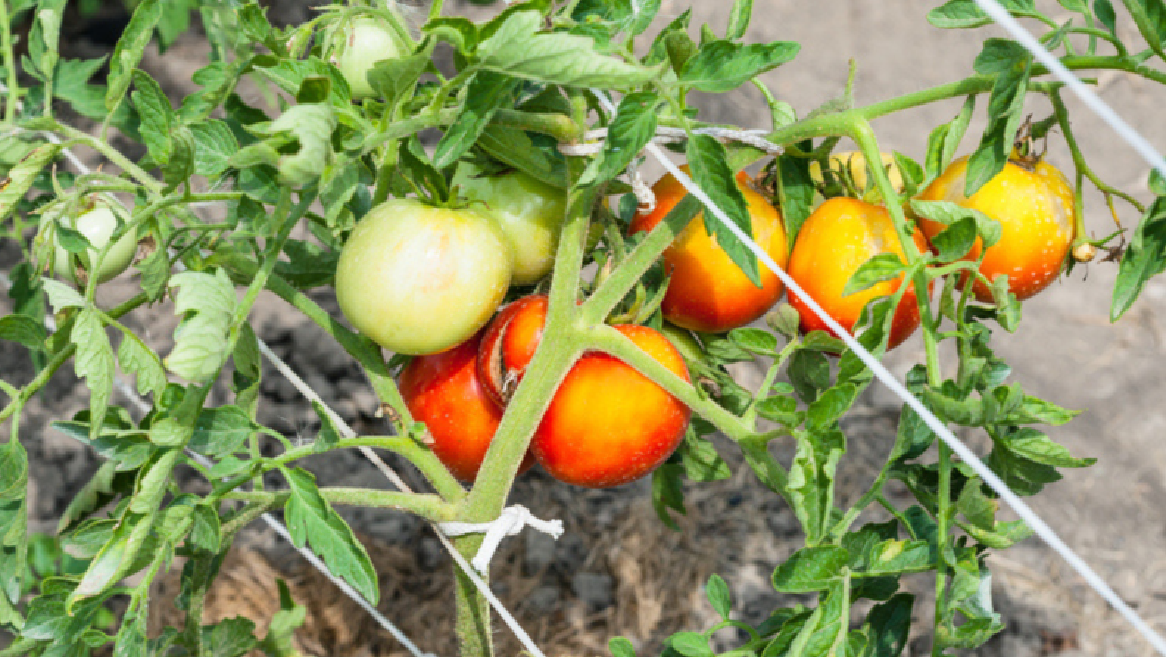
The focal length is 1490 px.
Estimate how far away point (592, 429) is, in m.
0.61
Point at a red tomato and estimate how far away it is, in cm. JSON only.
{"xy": [711, 267], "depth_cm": 62.0}
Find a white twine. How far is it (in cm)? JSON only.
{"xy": [670, 139], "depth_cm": 57.3}
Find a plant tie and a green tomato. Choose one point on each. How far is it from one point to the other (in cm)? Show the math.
Plant tie: pixel (501, 532), depth ~ 61.9 cm
Green tomato: pixel (423, 274), depth ~ 55.8 cm
Offset across the image ~ 10.8 cm
Depth offset = 61.9 - 55.8 = 6.1 cm
Distance = sqrt(offset across the image**2 + depth offset**2) = sqrt(10.8**2 + 6.1**2) = 12.4 cm
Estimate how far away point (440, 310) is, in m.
0.57
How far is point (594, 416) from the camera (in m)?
0.60
